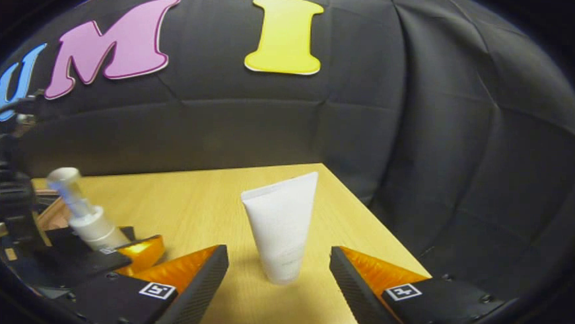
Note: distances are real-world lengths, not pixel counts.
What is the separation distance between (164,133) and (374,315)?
0.487 m

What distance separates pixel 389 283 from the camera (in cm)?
8.2

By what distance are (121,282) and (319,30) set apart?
1.780ft

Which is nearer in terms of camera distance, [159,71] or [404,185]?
[159,71]

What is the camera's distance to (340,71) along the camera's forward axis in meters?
0.444

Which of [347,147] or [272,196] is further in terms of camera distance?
[347,147]

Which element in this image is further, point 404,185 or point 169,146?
point 404,185

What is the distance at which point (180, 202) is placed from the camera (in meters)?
0.353

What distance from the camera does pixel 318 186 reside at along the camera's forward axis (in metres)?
0.433

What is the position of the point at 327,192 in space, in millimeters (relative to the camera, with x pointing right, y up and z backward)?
(81, -69, -410)

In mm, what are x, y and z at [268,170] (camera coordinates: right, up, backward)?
(-45, -24, -497)

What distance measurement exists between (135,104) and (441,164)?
30.51 inches

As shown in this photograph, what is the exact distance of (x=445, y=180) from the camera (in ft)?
1.531

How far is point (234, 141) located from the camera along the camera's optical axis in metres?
0.460

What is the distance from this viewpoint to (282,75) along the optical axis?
0.415m

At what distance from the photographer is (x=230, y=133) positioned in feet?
1.474

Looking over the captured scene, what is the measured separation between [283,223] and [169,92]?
39.0 cm
